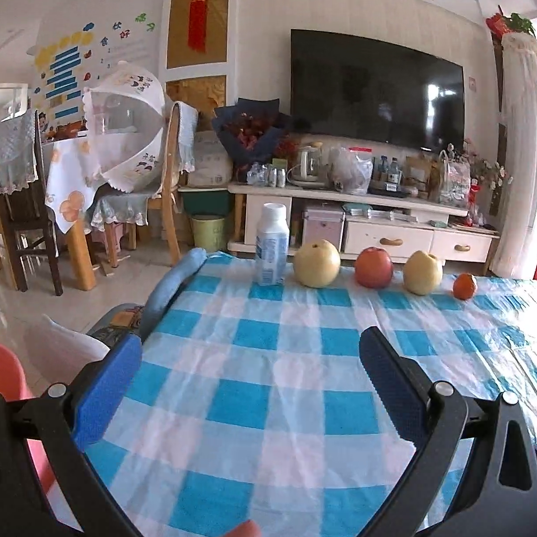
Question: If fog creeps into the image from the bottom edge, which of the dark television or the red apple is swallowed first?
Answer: the red apple

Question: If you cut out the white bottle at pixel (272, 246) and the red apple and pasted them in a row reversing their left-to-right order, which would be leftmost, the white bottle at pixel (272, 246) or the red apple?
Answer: the red apple

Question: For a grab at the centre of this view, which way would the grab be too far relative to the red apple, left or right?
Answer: left

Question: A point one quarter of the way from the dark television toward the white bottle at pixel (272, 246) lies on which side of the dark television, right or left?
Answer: left

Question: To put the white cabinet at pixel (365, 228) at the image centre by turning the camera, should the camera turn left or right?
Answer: right

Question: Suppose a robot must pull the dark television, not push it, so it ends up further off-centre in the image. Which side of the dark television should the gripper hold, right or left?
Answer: right

